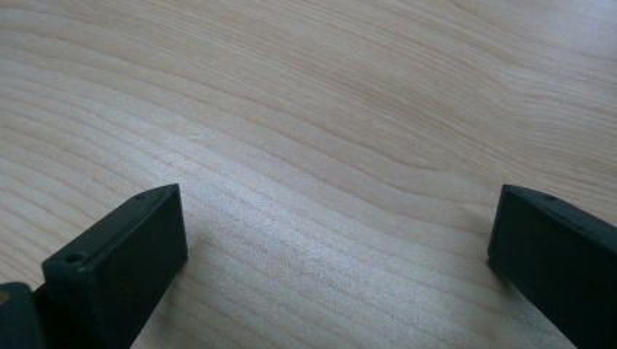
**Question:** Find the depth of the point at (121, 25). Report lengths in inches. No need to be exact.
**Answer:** roughly 6 inches

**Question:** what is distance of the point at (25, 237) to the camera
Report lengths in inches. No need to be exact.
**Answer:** roughly 4 inches

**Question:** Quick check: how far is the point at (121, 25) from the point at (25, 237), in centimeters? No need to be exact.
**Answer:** roughly 10 centimeters

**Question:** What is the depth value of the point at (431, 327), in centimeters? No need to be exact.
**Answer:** roughly 9 centimeters

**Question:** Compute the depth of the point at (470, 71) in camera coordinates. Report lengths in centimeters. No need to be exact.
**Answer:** roughly 13 centimeters

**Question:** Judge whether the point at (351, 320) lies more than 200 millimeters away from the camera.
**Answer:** no

